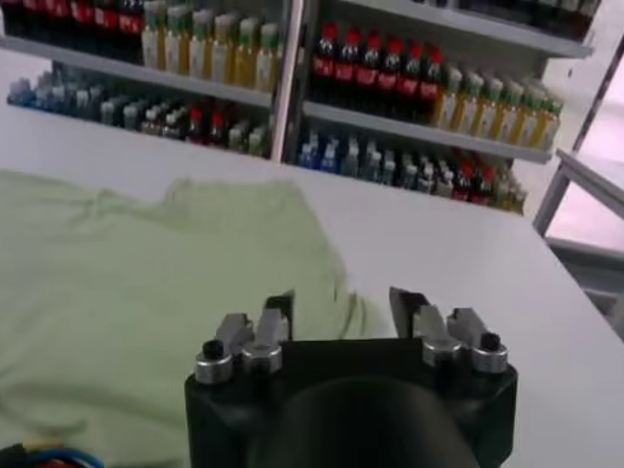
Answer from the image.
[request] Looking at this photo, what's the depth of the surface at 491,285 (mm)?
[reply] Approx. 455 mm.
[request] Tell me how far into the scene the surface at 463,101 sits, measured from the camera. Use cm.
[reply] Approx. 135.3 cm.
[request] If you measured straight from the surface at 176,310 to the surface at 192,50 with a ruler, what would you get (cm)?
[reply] Approx. 124.4 cm.
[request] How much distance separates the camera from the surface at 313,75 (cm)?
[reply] Approx. 137.6 cm.
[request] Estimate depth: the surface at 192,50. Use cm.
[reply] Approx. 137.6 cm.
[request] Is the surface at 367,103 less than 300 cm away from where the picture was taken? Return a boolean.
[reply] True
